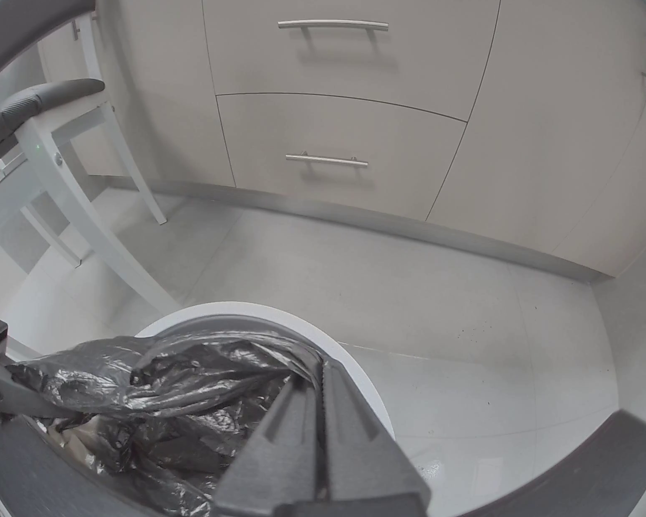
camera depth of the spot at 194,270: 18.8 inches
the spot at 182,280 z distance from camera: 18.0 inches
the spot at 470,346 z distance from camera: 15.3 inches
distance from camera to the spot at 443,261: 20.7 inches
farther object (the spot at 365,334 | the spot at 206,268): The spot at 206,268
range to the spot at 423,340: 15.7 inches
